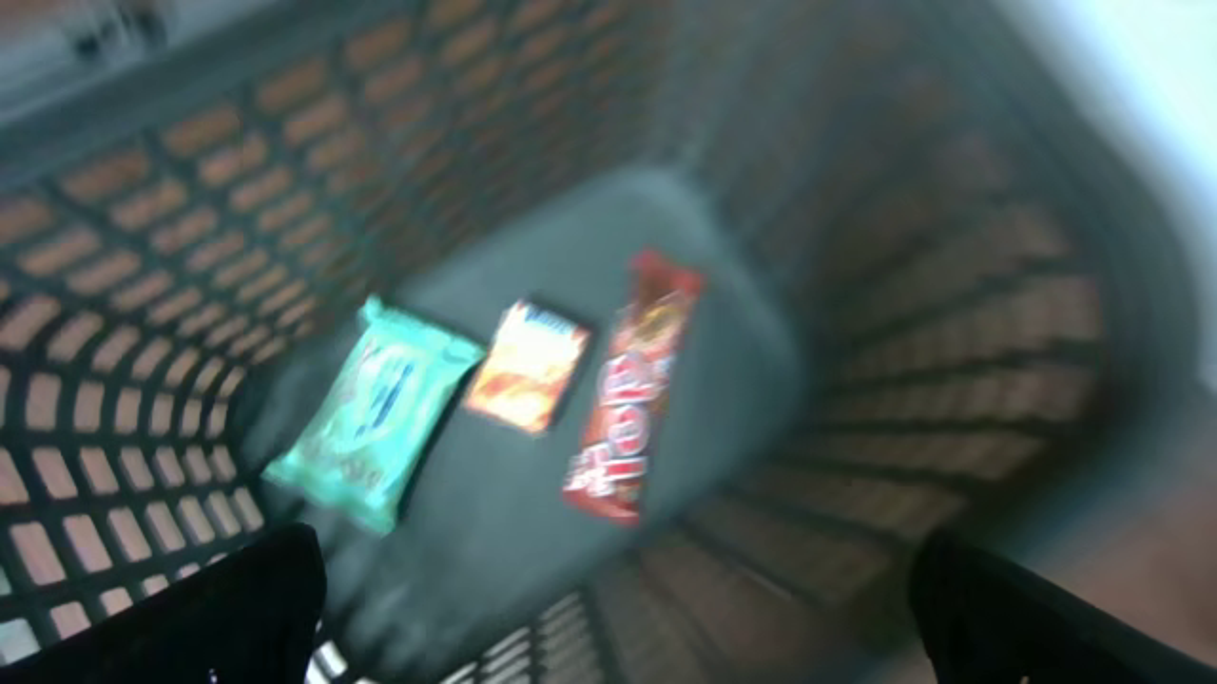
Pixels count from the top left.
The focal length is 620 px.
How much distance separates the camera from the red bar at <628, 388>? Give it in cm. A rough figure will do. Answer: 41
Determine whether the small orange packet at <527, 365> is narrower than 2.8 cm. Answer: Nope.
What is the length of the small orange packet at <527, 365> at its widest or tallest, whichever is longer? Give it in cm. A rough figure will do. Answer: 8
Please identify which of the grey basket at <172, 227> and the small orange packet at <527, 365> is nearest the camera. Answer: grey basket
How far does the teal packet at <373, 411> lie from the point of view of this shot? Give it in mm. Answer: 385
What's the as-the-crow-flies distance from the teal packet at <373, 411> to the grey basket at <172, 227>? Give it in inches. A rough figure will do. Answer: 6
